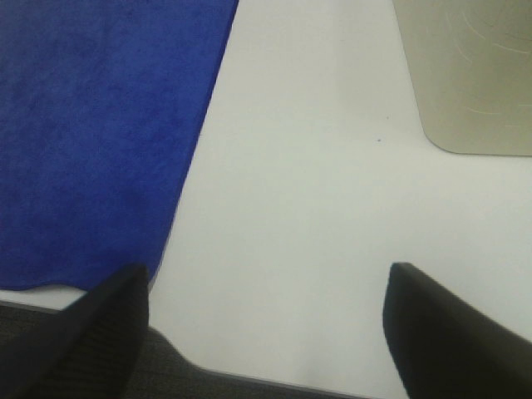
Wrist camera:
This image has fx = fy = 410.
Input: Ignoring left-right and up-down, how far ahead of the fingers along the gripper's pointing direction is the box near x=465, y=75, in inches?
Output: 9.6 in
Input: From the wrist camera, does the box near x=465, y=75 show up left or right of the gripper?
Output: right
